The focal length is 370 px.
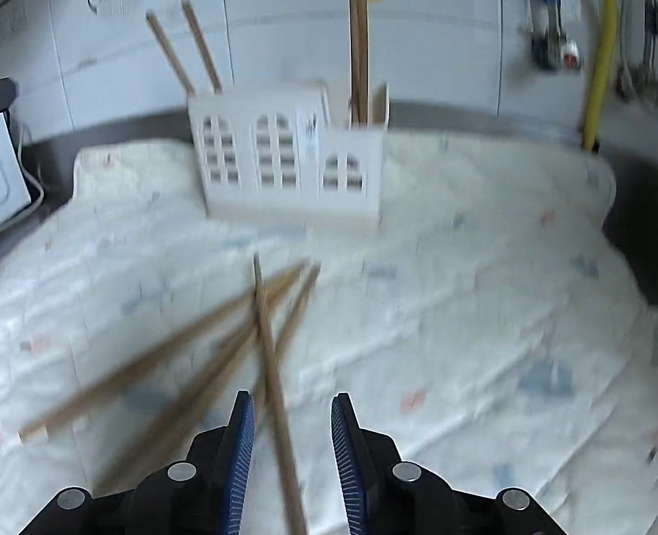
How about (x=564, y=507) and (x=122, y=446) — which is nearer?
(x=564, y=507)

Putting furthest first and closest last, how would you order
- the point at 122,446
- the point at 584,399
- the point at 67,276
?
the point at 67,276 → the point at 584,399 → the point at 122,446

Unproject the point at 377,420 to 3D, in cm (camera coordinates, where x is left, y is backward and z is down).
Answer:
(-2.8, -19.0, 8.3)

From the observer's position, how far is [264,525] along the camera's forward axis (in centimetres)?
13.9

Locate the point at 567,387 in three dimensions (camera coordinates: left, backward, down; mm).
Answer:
(-161, -198, 73)

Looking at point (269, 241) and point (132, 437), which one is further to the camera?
point (269, 241)

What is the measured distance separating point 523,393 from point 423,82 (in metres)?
0.353

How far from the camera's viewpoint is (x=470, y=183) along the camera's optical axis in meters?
0.407

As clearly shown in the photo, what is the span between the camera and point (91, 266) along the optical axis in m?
0.328

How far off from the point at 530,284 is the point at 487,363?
0.115 meters

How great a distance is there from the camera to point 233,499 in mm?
69

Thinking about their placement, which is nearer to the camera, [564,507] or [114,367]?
[564,507]

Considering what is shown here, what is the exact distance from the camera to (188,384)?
0.210m

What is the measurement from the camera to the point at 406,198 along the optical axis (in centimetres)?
42.8

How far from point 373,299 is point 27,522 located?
0.930 feet

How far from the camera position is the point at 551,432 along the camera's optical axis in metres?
0.173

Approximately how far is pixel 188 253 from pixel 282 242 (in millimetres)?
93

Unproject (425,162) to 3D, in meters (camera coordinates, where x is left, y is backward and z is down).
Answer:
(-0.114, -0.409, -0.124)

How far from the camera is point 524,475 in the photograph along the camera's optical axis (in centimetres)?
15.4

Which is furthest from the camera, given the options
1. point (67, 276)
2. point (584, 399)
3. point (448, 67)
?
point (448, 67)

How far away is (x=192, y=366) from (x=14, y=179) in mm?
586

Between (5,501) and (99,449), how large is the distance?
3.18 inches

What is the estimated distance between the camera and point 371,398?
0.666 ft
